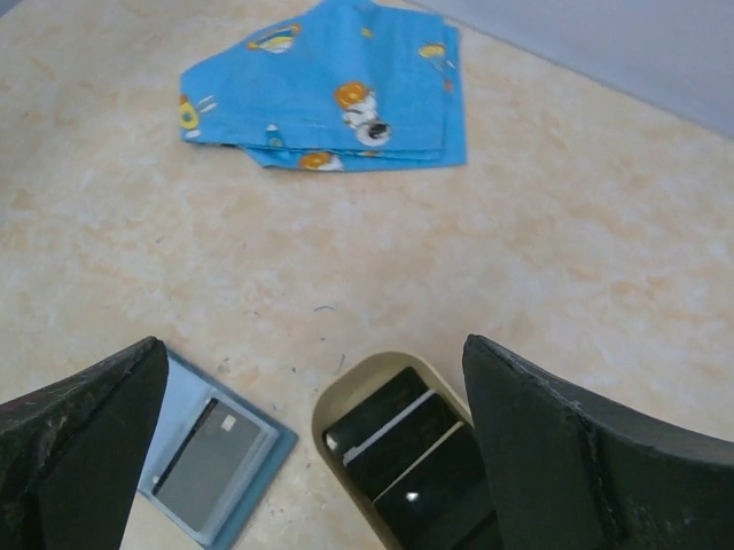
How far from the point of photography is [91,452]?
9.4cm

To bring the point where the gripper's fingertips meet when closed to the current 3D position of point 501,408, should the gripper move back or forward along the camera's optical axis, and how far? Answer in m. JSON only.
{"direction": "back", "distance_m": 0.026}

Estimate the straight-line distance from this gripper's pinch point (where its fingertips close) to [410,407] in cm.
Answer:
23.5

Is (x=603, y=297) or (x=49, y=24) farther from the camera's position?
(x=49, y=24)

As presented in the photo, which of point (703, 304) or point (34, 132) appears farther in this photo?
point (34, 132)

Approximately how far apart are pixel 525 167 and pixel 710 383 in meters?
0.224

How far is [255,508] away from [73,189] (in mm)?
392

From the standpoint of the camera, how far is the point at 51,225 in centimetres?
50.4

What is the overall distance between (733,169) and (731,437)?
0.228m

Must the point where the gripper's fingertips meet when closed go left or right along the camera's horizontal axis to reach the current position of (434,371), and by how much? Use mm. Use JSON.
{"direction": "right", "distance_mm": 63}

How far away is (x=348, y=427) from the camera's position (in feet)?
1.204

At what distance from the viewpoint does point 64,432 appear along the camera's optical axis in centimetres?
8.5

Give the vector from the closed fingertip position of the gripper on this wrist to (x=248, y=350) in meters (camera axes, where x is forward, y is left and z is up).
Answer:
(0.272, 0.087, -0.043)

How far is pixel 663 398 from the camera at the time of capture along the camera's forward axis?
1.216ft

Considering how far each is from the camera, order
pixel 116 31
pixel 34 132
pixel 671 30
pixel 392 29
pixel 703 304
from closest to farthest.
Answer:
1. pixel 703 304
2. pixel 671 30
3. pixel 392 29
4. pixel 34 132
5. pixel 116 31

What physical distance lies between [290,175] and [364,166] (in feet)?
0.243

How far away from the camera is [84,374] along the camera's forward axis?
0.106 m

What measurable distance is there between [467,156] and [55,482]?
1.471ft

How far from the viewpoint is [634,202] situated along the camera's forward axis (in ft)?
1.441

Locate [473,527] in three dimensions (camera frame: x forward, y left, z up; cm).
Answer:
(33.3, -7.0, -16.8)

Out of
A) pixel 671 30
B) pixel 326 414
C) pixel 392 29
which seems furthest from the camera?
pixel 392 29

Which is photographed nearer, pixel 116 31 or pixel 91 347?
pixel 91 347

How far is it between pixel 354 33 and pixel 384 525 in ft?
1.510

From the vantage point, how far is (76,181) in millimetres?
525

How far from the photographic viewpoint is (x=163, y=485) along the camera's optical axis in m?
0.365

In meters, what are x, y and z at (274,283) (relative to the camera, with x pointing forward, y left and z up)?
(0.444, 0.084, -0.008)

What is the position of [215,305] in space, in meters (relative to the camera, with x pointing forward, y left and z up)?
(0.441, 0.139, -0.028)
